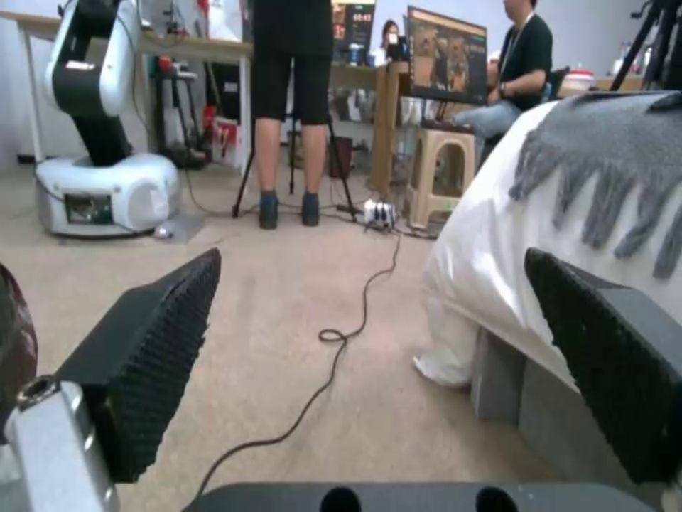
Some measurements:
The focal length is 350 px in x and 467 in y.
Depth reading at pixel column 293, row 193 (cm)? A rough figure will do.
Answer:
246 cm
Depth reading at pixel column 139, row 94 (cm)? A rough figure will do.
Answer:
239 cm
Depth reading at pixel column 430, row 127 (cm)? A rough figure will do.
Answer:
193 cm
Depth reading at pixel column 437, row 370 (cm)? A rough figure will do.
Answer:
90 cm
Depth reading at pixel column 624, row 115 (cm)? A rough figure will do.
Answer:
51 cm
